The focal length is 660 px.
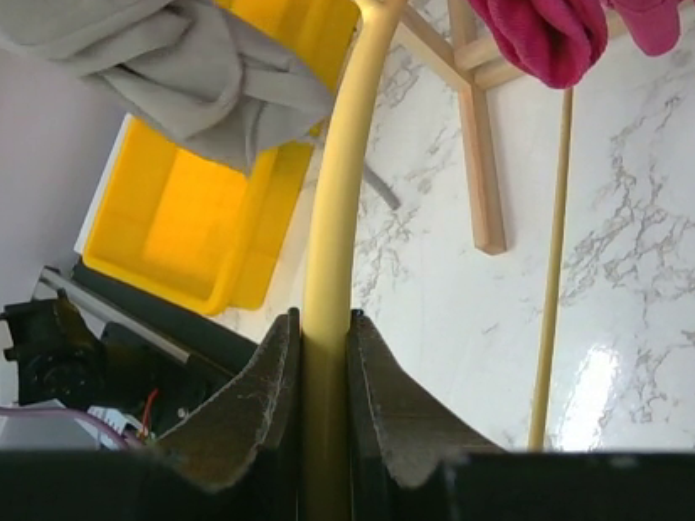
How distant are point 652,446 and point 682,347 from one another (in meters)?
0.06

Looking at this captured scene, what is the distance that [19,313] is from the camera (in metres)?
0.57

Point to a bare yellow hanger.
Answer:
[342, 172]

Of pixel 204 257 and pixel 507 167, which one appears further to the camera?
pixel 204 257

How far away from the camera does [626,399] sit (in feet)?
1.26

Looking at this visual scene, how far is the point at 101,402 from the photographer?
61.3 cm

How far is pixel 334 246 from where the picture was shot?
12.9cm

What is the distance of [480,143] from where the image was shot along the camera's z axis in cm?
47.0

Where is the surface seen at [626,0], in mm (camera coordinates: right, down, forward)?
(103, -96, 239)

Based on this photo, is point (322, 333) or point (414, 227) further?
point (414, 227)

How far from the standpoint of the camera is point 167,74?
1.559 ft

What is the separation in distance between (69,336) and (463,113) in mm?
380

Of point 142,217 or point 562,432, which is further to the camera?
point 142,217

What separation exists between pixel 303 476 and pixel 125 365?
1.840ft

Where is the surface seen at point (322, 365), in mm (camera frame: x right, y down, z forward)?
(-5, 19, 120)

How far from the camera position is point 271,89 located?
512mm

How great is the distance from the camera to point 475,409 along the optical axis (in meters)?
0.44

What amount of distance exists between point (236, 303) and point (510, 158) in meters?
0.26
